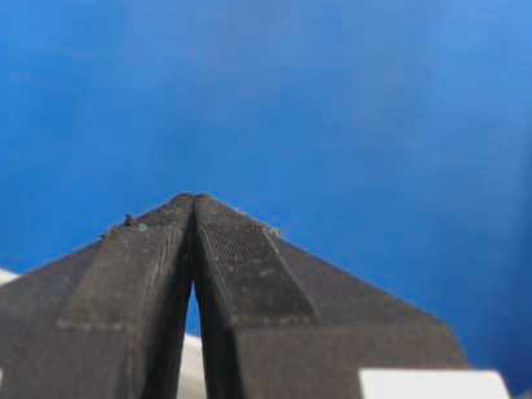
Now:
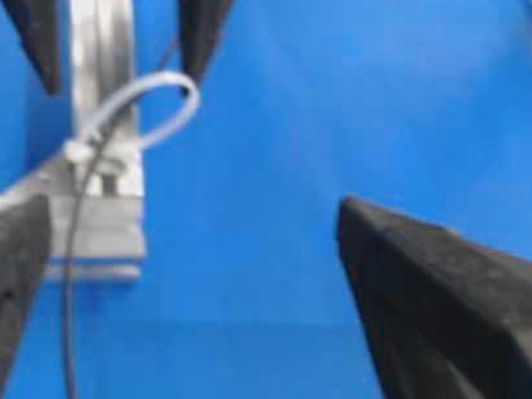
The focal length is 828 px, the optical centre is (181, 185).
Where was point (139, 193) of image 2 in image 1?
out of view
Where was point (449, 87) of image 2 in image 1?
out of view
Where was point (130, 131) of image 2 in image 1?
out of view
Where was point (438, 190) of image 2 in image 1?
out of view
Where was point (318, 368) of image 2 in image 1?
out of view
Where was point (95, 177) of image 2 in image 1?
out of view
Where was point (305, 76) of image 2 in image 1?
out of view
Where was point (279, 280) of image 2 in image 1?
out of view
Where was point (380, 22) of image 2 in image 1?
out of view
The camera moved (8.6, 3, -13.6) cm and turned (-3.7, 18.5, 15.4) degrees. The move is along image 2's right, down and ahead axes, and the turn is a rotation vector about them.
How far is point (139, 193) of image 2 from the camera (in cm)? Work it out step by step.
Match in image 1: out of view, so can't triangulate
Depth by eye ≈ 35.3 cm
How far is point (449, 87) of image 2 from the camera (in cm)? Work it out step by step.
Match in image 1: out of view, so can't triangulate
Depth by eye ≈ 45.8 cm
